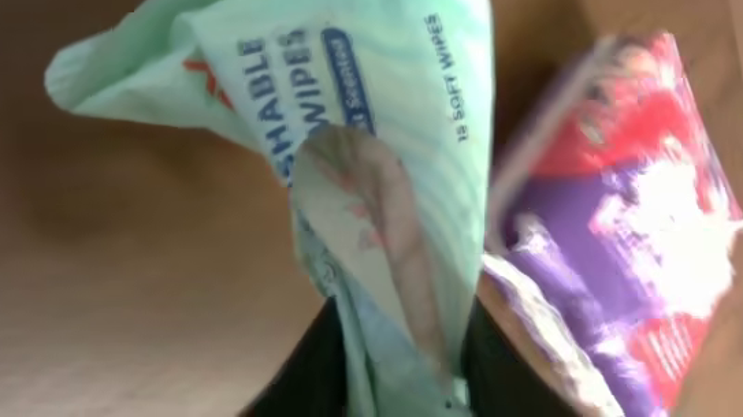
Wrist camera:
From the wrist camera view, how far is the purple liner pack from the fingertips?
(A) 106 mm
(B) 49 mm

(A)

